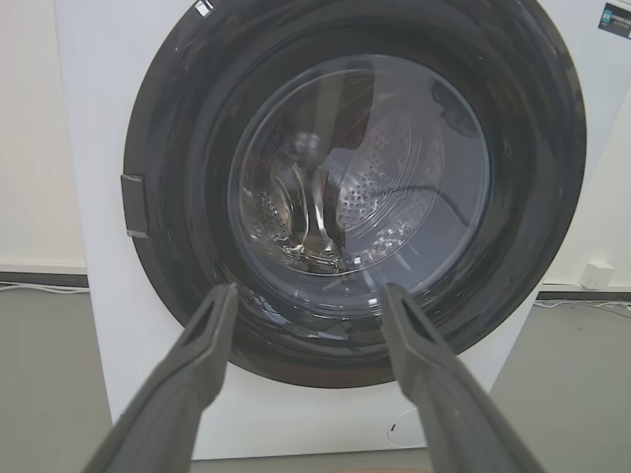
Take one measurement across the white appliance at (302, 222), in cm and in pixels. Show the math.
Actual size ≈ 53.3 cm
Opposite edges: (82, 222), (568, 222)
Size in pixels = 568 - 82 = 486 px
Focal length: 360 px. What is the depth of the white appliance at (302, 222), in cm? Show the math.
Distance from the camera = focal length · actual size / size in pixels = 360 · 53.3 / 486 = 39.5 cm
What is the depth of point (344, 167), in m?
0.422
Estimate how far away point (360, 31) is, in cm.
32.2
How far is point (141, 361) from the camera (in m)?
0.444
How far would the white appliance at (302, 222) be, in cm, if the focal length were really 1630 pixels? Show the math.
Distance from the camera = focal length · actual size / size in pixels = 1630 · 53.3 / 486 = 178.8 cm
